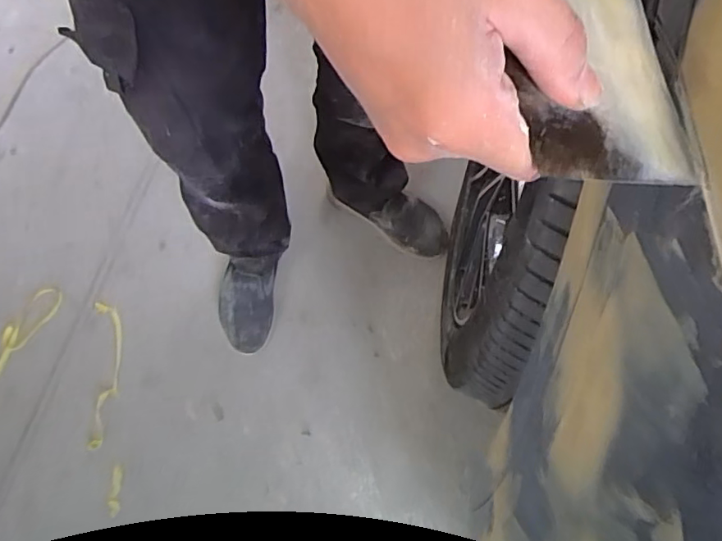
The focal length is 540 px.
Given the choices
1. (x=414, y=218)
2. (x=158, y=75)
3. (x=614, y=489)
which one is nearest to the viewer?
(x=614, y=489)

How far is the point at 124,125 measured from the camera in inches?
45.82

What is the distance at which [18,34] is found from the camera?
119.8 centimetres

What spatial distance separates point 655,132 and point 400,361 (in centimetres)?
82.8

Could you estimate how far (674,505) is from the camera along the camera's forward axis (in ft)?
0.72

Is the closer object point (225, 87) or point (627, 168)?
point (627, 168)

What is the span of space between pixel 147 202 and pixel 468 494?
83.3 cm

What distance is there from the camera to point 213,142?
631 millimetres

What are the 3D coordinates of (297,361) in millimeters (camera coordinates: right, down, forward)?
(-118, 168, 1003)

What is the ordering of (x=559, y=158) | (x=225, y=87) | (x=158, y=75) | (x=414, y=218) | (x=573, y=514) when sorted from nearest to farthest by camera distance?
(x=559, y=158) < (x=573, y=514) < (x=158, y=75) < (x=225, y=87) < (x=414, y=218)

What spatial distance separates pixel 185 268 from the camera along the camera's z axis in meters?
1.07

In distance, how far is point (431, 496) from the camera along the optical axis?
0.92 m

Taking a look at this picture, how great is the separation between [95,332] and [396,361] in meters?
0.57

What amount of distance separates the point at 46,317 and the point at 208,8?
2.517ft

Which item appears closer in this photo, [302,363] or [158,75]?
[158,75]

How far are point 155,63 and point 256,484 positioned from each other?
707 mm

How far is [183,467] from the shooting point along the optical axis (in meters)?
0.94

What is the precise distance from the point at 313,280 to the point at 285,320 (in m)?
0.10

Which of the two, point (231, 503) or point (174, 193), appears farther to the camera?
point (174, 193)

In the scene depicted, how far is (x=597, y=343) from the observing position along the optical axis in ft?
0.88

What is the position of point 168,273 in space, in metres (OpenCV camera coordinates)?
(-0.379, 0.006, 1.067)

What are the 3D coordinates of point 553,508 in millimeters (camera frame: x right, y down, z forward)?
(110, 136, 309)

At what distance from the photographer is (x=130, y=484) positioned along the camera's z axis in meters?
0.93
